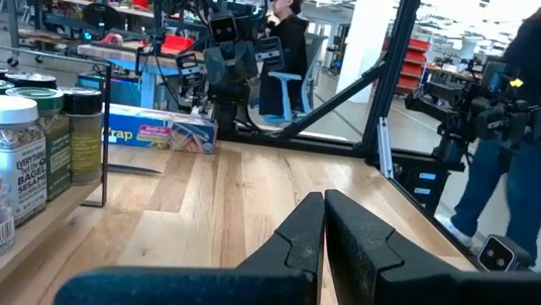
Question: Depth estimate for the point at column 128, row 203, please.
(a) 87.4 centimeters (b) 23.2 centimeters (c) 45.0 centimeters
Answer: c

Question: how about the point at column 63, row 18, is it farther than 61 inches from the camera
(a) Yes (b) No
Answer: a

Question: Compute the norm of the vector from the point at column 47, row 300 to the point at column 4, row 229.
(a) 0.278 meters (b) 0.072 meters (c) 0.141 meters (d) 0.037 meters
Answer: b

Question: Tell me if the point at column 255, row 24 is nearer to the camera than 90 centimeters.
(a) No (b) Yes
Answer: b

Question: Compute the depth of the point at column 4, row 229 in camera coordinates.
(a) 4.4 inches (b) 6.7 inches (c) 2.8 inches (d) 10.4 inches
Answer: d

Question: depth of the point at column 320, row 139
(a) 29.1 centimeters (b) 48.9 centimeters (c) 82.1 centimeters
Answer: c

